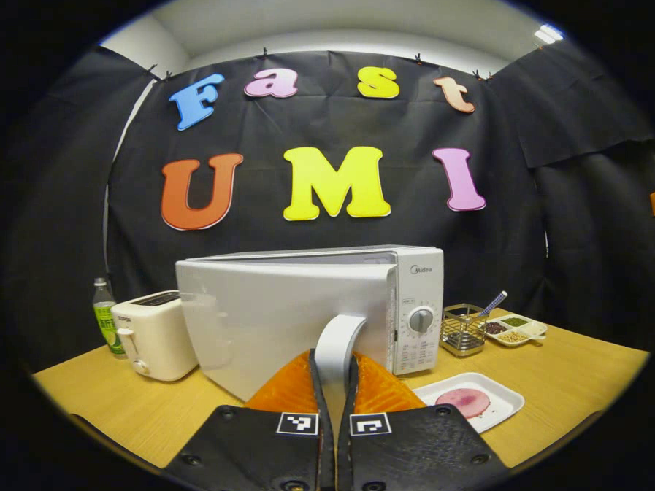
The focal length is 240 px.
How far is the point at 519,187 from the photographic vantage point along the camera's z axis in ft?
2.10

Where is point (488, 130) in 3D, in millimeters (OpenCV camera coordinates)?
(651, -545, 679)

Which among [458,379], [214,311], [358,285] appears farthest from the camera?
[458,379]

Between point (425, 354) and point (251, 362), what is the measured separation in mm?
262

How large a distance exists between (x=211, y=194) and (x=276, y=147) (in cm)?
27.6

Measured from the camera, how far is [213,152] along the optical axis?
0.68 meters

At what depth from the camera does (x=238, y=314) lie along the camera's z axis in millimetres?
192

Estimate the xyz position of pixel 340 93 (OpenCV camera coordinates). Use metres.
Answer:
(0.040, -0.684, 0.736)

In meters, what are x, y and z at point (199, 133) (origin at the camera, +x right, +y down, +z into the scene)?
(-0.473, -0.462, 0.670)

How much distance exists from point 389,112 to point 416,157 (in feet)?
0.79

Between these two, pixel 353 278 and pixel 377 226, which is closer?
pixel 353 278

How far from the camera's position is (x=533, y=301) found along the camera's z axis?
0.59m

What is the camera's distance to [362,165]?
712 mm

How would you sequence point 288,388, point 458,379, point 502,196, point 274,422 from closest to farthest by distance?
point 274,422 → point 288,388 → point 458,379 → point 502,196

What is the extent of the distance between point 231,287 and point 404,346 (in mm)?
257

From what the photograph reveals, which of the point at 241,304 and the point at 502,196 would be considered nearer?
the point at 241,304

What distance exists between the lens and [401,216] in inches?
27.11

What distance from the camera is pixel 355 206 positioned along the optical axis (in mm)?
697

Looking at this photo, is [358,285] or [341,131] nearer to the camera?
[358,285]

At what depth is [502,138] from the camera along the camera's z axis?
0.67 meters

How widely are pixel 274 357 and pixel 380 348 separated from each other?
9.3 cm

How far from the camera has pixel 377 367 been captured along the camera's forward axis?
111 mm

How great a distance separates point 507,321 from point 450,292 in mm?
243
